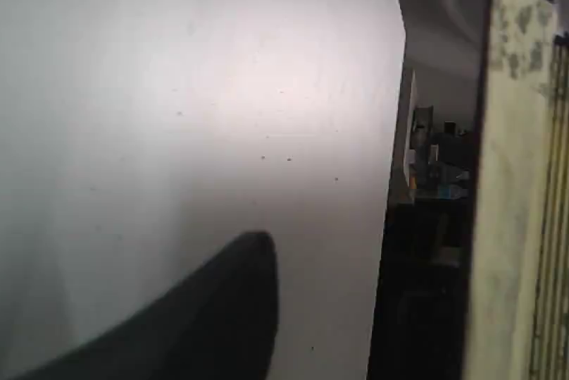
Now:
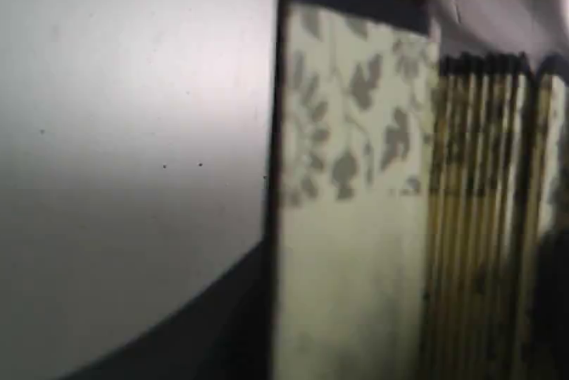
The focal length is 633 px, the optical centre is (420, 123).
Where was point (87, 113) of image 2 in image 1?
[211, 101]
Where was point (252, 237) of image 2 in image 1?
[325, 234]
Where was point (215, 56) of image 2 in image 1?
[303, 60]
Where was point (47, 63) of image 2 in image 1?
[186, 53]
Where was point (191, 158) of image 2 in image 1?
[282, 152]
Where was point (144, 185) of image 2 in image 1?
[247, 172]
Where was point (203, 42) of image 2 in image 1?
[294, 47]
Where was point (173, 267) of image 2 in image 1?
hidden
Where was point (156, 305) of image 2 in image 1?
hidden
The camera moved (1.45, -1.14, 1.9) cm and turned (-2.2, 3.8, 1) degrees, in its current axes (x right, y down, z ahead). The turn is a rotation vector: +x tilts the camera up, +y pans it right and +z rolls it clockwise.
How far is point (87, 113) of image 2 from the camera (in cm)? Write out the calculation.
Same point in image 1: (211, 101)
Lens distortion: small
Without the rotation = (211, 101) rotated by (2.2, -3.8, -1) degrees = (162, 80)
Disparity in x = 162 - 87 = 75 px
Pixels from centre = 162 - 420 = -258 px
Depth = (focal length * move right - pixels from centre * move ahead) / disparity = (633 * 1.45 - (-258) * 1.9) / 75 = (917.85 - (-490.2)) / 75 = 1408.05 / 75 = 18.8 cm
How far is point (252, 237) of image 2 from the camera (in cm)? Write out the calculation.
Same point in image 1: (325, 234)
Lens distortion: small
Without the rotation = (325, 234) rotated by (2.2, -3.8, -1) degrees = (284, 212)
Disparity in x = 284 - 252 = 32 px
Pixels from centre = 284 - 420 = -136 px
Depth = (focal length * move right - pixels from centre * move ahead) / disparity = (633 * 1.45 - (-136) * 1.9) / 32 = (917.85 - (-258.4)) / 32 = 1176.25 / 32 = 36.8 cm
